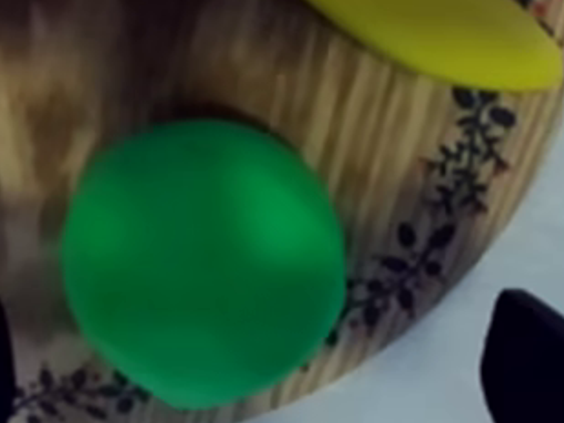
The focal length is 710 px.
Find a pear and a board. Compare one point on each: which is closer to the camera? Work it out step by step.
Pear: at (203, 259), depth ≈ 15.1 cm
Board: at (86, 31), depth ≈ 18.5 cm
Depths: 15.1 < 18.5
Closer to the camera: pear
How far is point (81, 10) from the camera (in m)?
0.183
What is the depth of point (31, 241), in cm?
21.2
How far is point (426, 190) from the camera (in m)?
0.201
